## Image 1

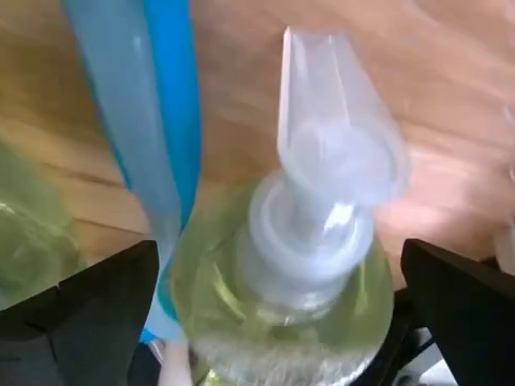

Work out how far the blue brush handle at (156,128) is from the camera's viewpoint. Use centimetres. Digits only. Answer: 9.3
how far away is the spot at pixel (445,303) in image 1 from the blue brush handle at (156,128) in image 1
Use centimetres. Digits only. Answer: 8.7
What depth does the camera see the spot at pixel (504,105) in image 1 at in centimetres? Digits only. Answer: 8.8
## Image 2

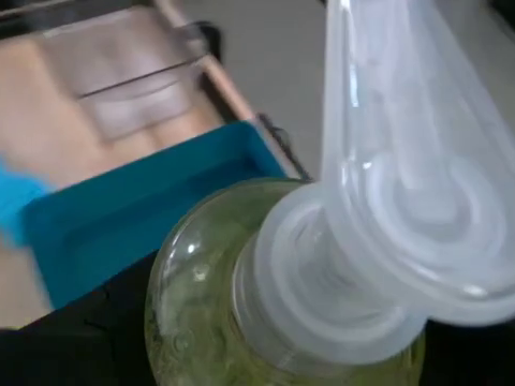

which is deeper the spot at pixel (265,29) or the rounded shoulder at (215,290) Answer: spot at pixel (265,29)
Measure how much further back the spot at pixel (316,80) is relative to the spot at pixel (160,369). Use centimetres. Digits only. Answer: 165.6
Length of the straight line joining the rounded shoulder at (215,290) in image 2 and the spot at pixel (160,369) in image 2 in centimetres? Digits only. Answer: 1.9
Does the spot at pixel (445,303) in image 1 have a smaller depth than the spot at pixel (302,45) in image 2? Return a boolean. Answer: True
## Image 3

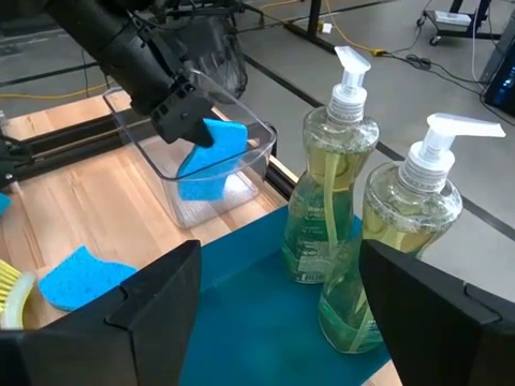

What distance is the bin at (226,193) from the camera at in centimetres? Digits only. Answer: 44.8
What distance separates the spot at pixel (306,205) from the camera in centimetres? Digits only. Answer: 33.6
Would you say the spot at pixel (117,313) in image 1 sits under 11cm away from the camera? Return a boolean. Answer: True
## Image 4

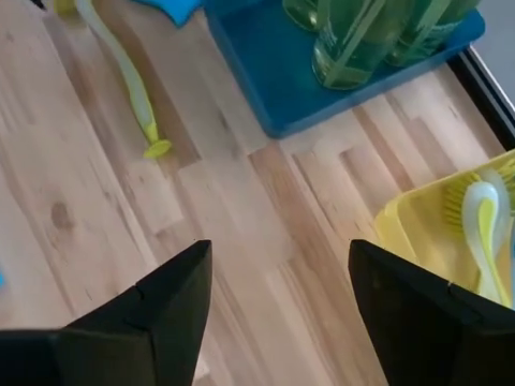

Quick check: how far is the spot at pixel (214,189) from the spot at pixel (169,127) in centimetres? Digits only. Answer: 8.4
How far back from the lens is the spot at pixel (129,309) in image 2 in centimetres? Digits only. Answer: 6.5
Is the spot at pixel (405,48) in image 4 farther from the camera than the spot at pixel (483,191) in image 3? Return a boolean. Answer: False
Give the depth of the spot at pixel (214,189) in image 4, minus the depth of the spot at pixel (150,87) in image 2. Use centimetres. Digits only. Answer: -10.8
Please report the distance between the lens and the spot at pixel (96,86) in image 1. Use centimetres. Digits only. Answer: 8.5
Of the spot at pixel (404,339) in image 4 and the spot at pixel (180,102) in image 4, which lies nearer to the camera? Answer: spot at pixel (404,339) in image 4
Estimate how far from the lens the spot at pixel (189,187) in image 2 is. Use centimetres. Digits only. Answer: 42.0
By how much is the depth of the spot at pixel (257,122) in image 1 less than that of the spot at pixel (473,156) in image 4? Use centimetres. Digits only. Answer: 30.5
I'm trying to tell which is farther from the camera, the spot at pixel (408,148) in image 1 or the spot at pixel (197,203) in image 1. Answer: spot at pixel (197,203) in image 1
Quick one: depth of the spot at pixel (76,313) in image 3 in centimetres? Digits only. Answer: 6.2
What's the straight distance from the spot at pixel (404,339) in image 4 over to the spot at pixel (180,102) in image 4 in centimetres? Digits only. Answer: 35.3
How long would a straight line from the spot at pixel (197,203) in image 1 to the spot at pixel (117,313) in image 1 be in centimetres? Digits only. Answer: 5.9
